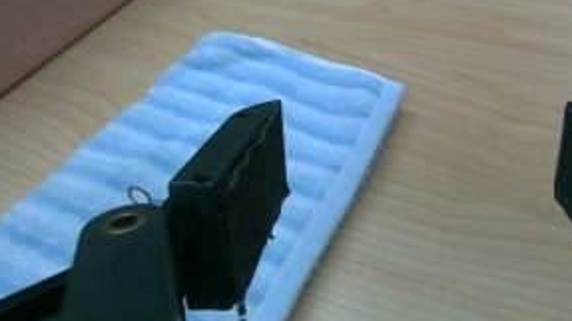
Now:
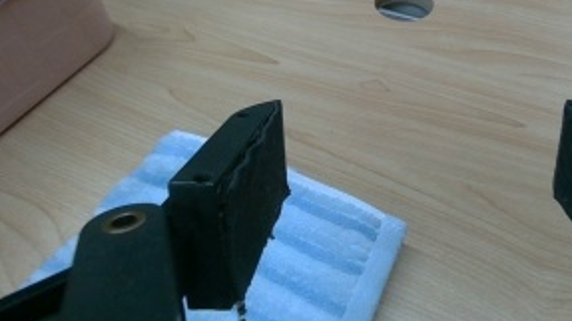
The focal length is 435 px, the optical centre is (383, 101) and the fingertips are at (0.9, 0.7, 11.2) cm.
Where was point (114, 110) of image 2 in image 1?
[155, 30]
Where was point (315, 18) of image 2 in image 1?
out of view
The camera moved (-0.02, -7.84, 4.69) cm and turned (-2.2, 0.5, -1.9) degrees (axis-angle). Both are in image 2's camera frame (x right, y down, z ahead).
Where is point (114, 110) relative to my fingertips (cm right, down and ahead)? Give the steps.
Same point in image 1: (155, 30)
Lens distortion: small
Corrected for the turn = (155, 30) rotated by (2.2, -0.5, 1.9) degrees = (151, 5)
Parallax in y = 5 − 110 = -105 px
Pixels from centre = 5 − 101 = -96 px
Depth = (focal length × move down − pixels from centre × move ahead) ÷ parallax = (435 × (-7.84) − (-96) × 4.69) ÷ (-105) = (-3410.4 − (-450.24)) ÷ (-105) = -2960.16 ÷ (-105) = 28.2 cm
Right of the camera ≈ -17.6 cm
Down from the camera ≈ 0.6 cm
From the fingertips = (right, down, depth) − fingertips = (-17.6, 0.6, 28.2) − (0.9, 0.7, 11.2) = (-18.5, -0.1, 17.0) cm
Between the fingers? no
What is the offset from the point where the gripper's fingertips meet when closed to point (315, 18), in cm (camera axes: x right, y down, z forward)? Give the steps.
Same point in image 1: out of view, so can't triangulate
Depth by eye ≈ 34.7 cm
Right of the camera = (x − centre x) × depth ÷ focal length = (315 − 383) × 34.7 ÷ 435 = -5.4 cm
Down from the camera = (y − centre y) × depth ÷ focal length = (18 − 101) × 34.7 ÷ 435 = -6.6 cm
From the fingertips = (right, down, depth) − fingertips = (-5.4, -6.6, 34.7) − (0.9, 0.7, 11.2) = (-6.3, -7.3, 23.5) cm
Between the fingers? no
